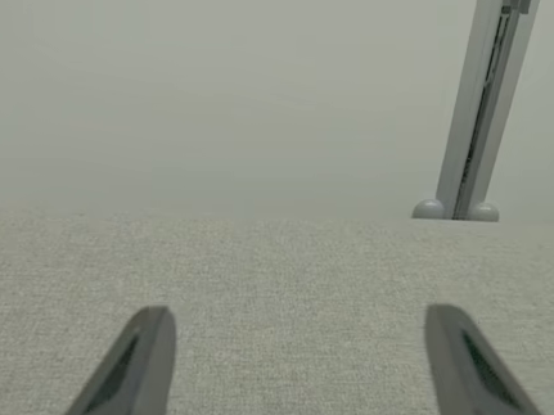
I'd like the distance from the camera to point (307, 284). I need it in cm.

34.6

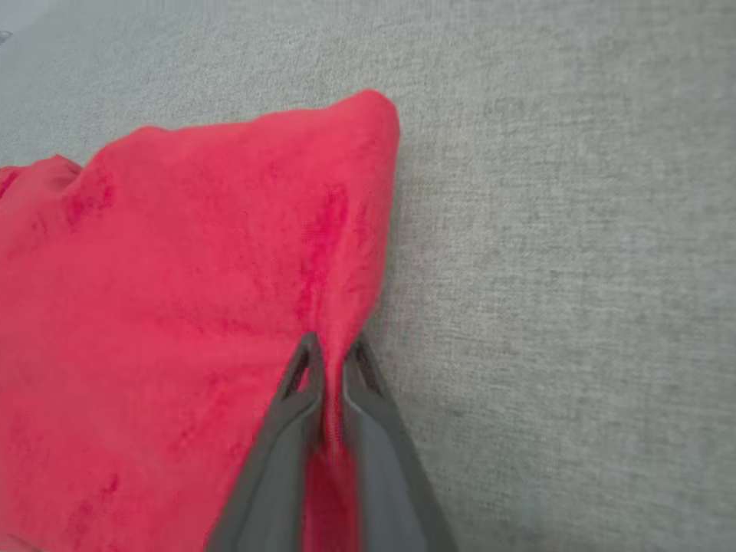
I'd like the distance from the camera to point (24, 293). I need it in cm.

12.1

